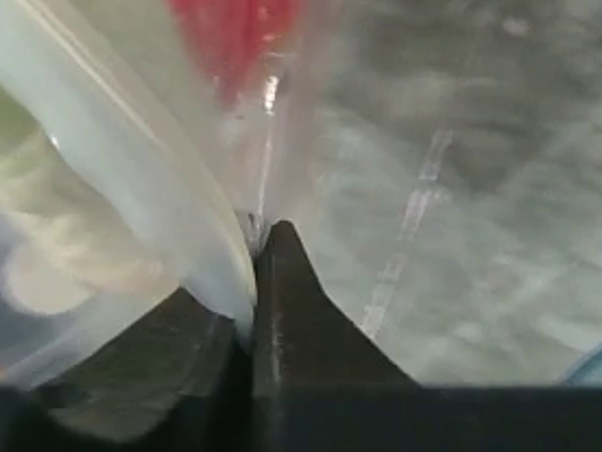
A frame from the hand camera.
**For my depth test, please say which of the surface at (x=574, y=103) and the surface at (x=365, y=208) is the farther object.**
surface at (x=365, y=208)

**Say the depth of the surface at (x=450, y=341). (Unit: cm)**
29.9

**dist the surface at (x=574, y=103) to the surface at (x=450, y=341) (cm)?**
9.5

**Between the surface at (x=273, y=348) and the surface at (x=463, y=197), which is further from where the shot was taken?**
surface at (x=463, y=197)

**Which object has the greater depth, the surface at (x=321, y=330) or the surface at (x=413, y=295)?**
surface at (x=413, y=295)

